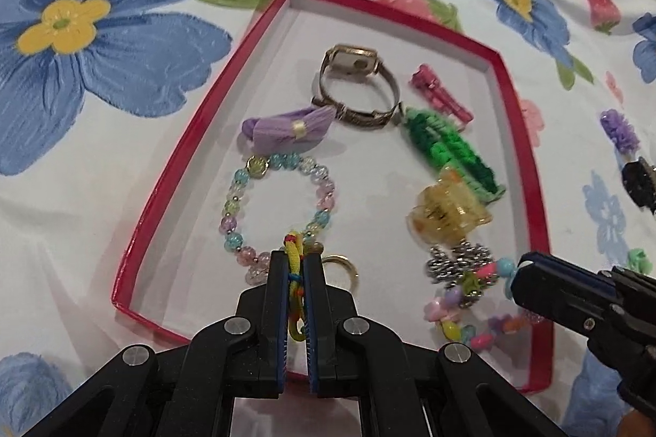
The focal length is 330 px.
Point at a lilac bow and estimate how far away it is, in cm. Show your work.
Position in the image: (290, 131)
Edge pixels: (248, 141), (332, 123)
Size in pixels = √((332 − 248)² + (141 − 123)²) = 86 px
Actual size ≈ 4.9 cm
Distance = focal length × actual size ÷ size in pixels = 330 × 4.9 ÷ 86 = 18.8 cm
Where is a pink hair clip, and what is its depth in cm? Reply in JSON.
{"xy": [442, 94], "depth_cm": 22.9}
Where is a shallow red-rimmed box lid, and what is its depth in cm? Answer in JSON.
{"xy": [496, 51], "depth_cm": 25.6}
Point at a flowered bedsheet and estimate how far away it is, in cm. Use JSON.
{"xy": [42, 201], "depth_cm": 13.2}
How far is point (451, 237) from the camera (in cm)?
16.8
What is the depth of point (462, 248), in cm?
16.9
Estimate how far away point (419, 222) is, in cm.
17.5
